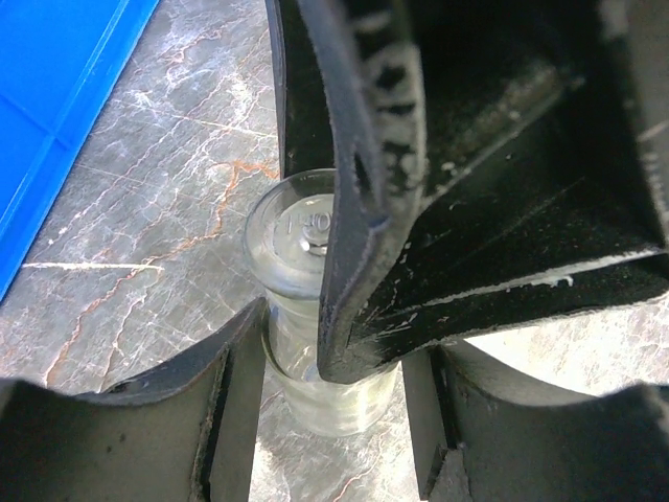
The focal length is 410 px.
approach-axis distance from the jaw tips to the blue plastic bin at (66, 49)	9.5 centimeters
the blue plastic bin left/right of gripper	left
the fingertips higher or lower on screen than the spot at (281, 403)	higher
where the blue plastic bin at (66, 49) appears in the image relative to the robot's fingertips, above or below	above
